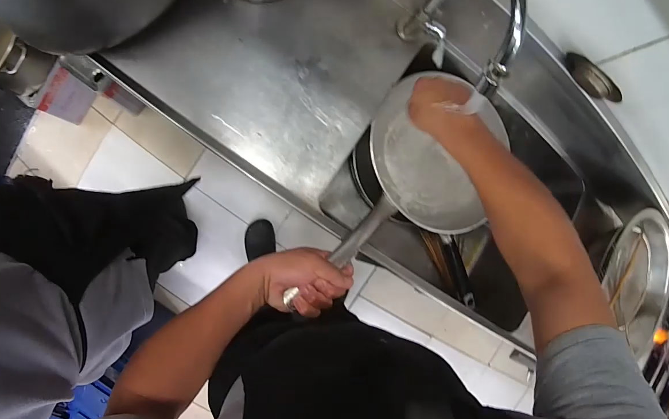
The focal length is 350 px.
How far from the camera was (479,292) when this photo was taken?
1.003 m

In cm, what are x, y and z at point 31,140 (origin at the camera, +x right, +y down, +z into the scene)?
(-141.6, -29.3, 115.7)

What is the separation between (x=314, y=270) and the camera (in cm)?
44.0

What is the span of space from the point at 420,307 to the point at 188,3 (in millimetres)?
1393

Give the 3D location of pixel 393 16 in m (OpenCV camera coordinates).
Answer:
(0.098, -0.326, 0.529)

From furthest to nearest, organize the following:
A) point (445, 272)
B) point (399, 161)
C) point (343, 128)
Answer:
point (445, 272)
point (399, 161)
point (343, 128)

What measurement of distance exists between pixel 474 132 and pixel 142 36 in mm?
508

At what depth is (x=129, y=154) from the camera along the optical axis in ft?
3.820

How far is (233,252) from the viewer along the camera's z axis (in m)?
1.293

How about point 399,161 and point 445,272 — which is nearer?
point 399,161

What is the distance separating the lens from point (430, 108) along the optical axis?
0.421 meters

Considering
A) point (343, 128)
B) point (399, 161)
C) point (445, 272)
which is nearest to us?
point (343, 128)

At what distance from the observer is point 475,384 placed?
135.7 centimetres

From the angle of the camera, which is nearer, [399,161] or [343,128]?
[343,128]

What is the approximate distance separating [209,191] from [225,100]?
2.876ft

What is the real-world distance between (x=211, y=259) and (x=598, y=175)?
1.248m

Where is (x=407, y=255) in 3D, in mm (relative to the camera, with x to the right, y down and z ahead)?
(170, 109, 816)

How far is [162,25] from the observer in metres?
0.454

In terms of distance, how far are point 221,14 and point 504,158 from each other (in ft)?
1.533

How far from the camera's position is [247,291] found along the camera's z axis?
1.391 ft

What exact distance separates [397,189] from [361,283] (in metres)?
0.829

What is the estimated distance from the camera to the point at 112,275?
1.332ft
